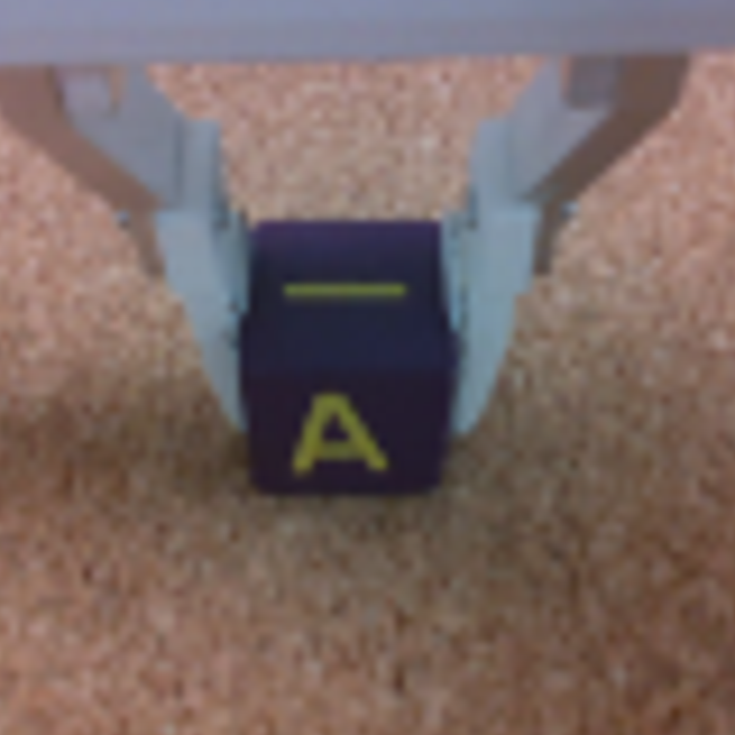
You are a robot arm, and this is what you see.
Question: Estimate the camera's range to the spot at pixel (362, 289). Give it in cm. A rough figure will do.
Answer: Roughly 17 cm

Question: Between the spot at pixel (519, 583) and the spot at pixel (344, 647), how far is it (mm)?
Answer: Roughly 32 mm

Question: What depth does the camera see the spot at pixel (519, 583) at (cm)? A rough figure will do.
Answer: Roughly 17 cm

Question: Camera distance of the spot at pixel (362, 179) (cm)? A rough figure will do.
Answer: Roughly 24 cm

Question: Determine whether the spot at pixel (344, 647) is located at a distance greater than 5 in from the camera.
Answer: Yes

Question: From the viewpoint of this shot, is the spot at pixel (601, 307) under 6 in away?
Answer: No

